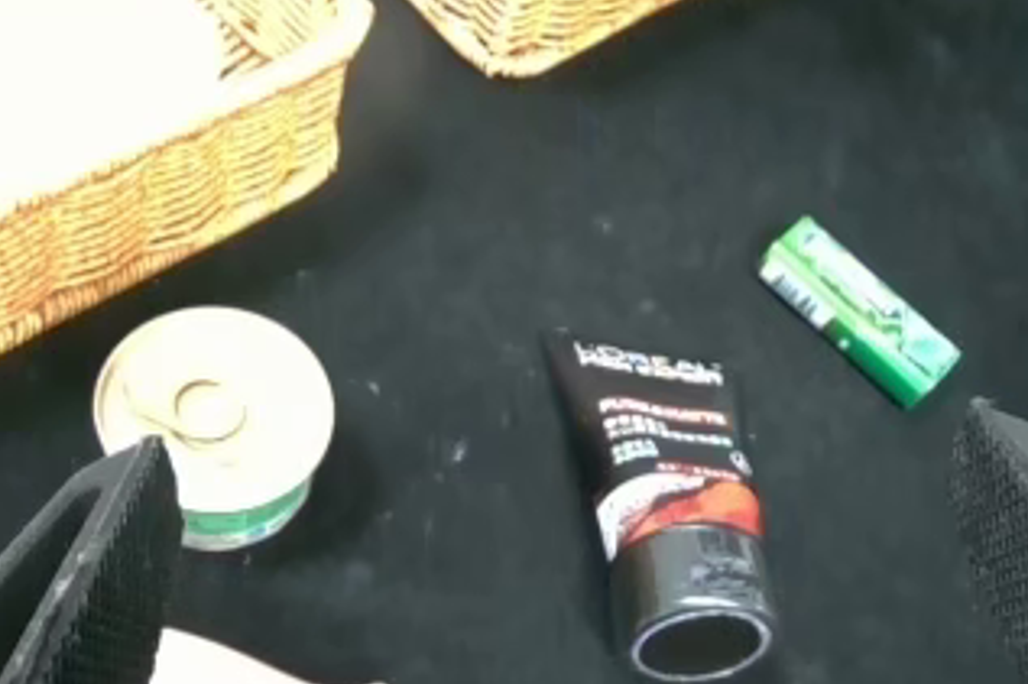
Query: Does the tube at (653, 403) fit in 28 millimetres of space side to side? True or false?
Result: false
